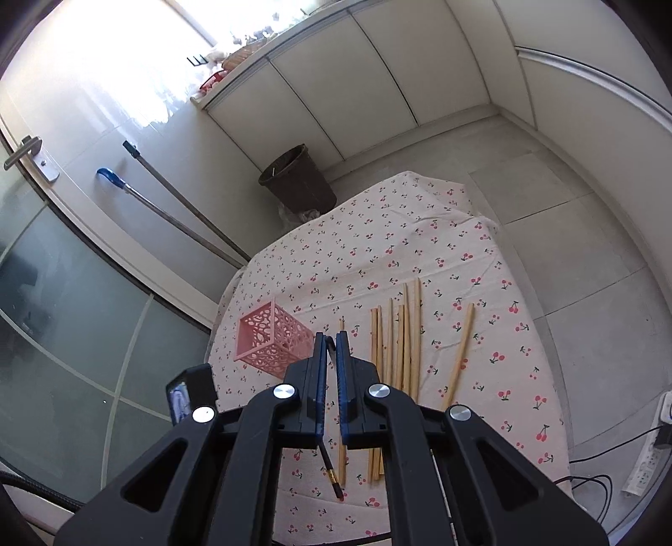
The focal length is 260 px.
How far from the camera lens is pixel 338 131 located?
1067 millimetres

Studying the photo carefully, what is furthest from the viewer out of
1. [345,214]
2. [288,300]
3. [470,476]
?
[345,214]

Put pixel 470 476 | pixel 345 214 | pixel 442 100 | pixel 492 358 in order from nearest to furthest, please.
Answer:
pixel 470 476 < pixel 492 358 < pixel 345 214 < pixel 442 100

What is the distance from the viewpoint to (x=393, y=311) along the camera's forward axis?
0.357 m

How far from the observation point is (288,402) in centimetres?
7.8

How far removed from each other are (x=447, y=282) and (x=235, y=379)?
1.360ft

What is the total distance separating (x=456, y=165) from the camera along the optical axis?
33.78 inches

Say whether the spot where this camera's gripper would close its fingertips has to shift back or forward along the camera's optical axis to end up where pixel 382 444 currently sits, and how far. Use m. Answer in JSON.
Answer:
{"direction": "back", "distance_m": 0.060}

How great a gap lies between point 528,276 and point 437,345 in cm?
41.0

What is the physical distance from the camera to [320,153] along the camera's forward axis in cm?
116.4

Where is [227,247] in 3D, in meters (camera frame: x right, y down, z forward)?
(-0.382, -0.112, 0.900)

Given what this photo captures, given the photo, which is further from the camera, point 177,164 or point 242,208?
point 242,208

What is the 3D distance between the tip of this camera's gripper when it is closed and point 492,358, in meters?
0.217

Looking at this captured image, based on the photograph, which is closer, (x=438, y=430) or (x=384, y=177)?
(x=438, y=430)

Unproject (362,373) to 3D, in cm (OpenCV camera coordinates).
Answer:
(1.2, 3.8, 9.7)

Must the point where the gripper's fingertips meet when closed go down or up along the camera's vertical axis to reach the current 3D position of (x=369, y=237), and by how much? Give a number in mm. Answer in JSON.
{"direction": "up", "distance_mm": 110}

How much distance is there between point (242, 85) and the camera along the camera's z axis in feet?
2.876

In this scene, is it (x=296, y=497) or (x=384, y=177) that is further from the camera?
(x=384, y=177)

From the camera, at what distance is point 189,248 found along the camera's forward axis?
2.469 feet

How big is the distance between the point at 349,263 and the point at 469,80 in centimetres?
108.4

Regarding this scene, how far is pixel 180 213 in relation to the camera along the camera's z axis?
2.473 feet

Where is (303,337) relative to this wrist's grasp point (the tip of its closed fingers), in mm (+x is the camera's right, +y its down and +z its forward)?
(-43, 55, 261)

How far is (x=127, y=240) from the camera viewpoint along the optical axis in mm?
466

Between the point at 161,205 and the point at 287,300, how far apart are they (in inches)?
22.64

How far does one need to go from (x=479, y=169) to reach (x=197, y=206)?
104.2cm

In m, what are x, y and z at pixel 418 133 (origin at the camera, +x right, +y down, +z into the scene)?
(0.412, -0.685, 1.046)

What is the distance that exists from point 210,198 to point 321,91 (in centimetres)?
65.4
